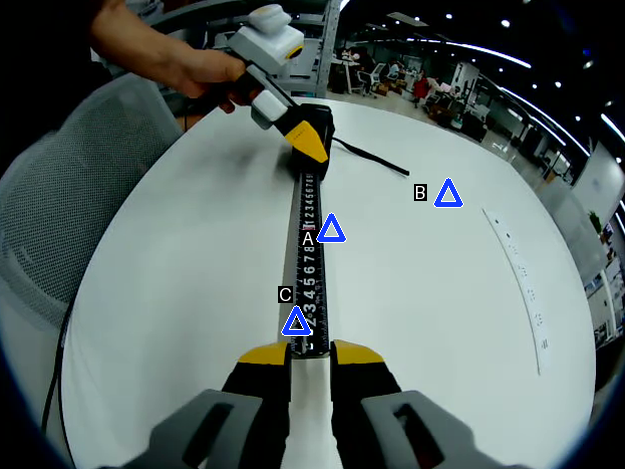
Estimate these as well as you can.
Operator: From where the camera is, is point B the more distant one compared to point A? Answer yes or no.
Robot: yes
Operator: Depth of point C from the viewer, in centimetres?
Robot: 12.5
